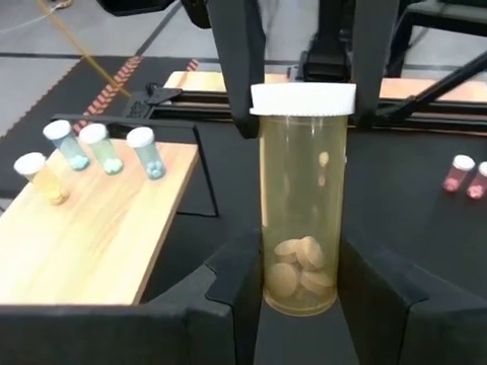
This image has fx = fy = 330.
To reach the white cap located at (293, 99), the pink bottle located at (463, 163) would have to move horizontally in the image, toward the left.
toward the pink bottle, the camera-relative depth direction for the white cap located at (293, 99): farther
